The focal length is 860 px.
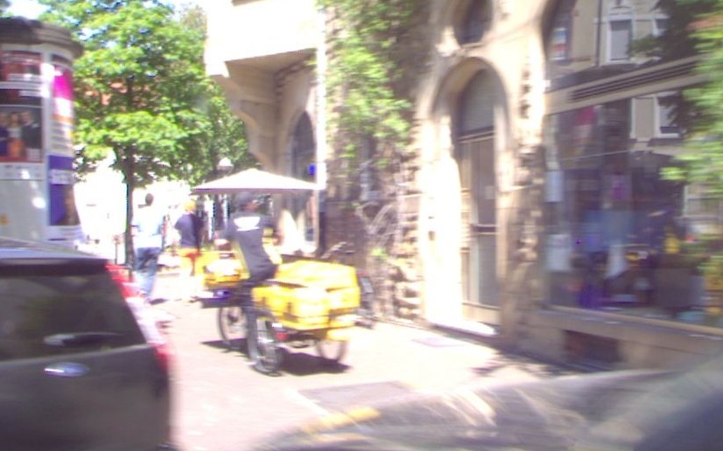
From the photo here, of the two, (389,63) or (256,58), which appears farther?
(256,58)

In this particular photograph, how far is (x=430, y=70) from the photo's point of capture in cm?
1106

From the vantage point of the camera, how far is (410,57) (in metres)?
11.7

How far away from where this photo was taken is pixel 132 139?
22146mm

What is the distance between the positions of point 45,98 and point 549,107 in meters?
6.95

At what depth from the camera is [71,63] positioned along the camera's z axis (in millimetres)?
12322

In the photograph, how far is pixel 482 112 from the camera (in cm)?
1043

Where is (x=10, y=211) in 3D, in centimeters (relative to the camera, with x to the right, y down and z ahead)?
(-470, -17, 1172)

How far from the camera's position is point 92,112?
74.7ft

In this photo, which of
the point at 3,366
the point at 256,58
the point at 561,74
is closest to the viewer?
the point at 3,366

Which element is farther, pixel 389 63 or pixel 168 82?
pixel 168 82

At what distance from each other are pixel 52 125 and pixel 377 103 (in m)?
4.50

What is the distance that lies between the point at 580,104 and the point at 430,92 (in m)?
3.12

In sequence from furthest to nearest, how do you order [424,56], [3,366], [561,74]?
[424,56] → [561,74] → [3,366]

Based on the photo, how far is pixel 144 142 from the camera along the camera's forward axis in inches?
861

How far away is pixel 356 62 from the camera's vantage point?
1153 centimetres

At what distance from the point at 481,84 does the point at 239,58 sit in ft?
22.1

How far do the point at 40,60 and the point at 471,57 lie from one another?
19.4ft

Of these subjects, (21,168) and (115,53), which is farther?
(115,53)

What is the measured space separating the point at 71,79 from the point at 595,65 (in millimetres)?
7202

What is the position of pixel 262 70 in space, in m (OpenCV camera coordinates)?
(-1.92, -2.91, 16.91)

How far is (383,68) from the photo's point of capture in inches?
458

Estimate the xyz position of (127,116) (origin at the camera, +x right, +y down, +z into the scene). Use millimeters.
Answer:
(-5935, -2669, 22163)
